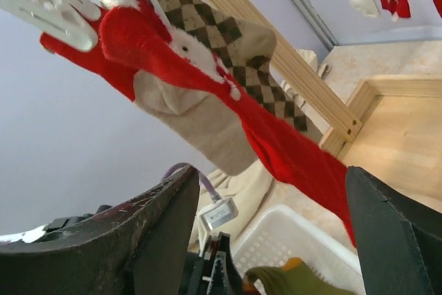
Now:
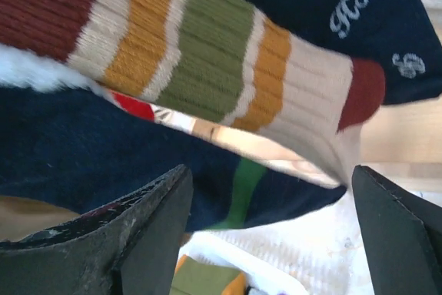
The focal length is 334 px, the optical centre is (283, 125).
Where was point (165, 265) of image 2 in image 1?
on the gripper
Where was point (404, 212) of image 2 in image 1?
on the gripper
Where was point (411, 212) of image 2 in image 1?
on the gripper
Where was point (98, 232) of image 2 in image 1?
on the gripper
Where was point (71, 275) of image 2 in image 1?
on the gripper
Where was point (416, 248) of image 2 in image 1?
on the gripper
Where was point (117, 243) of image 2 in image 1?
on the gripper
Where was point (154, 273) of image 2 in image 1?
on the gripper
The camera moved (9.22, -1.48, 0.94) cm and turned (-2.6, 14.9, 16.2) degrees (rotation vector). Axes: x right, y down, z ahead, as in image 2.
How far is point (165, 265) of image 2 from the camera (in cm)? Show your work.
In image 1: it moves with the camera, so can't triangulate
Depth by eye ≈ 11.2 cm
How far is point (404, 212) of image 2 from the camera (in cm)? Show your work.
In image 1: it moves with the camera, so can't triangulate
Depth by eye ≈ 9.1 cm
